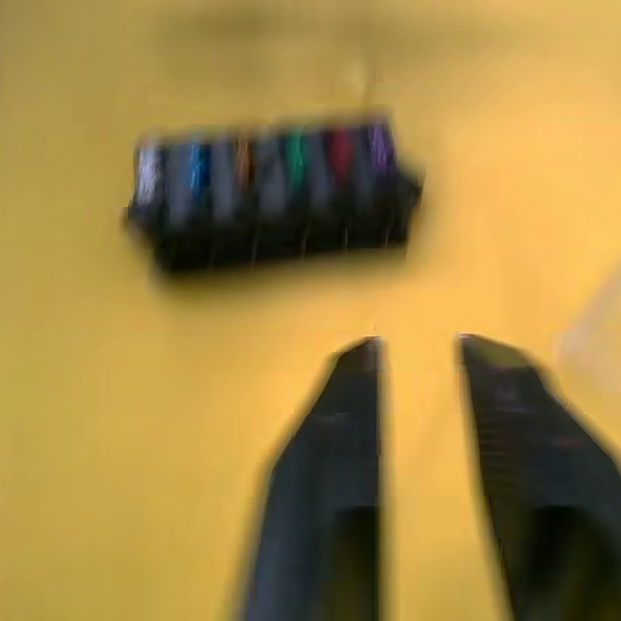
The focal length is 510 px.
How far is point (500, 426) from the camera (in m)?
0.069
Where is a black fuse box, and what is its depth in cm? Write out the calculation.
Position in the image: (242, 197)
Endpoints: (127, 210), (417, 179)
Size in the image = √((417 - 127)² + (210 - 179)²) = 292 px
Real size ≈ 10.9 cm
Distance from the camera = focal length · real size / size in the image = 510 · 10.9 / 292 = 19.0 cm
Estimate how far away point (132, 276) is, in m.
0.203
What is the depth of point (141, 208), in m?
0.182
